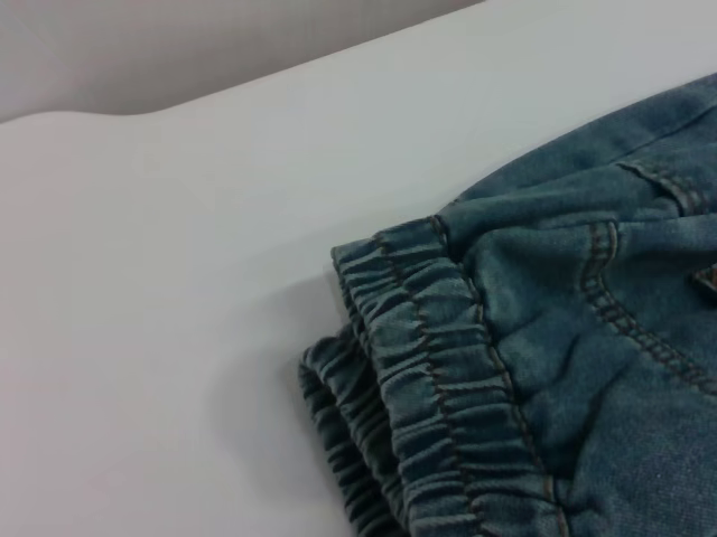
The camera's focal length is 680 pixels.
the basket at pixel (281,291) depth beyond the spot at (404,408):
Not in view.
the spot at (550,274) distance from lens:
246 mm.
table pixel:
(168,280)
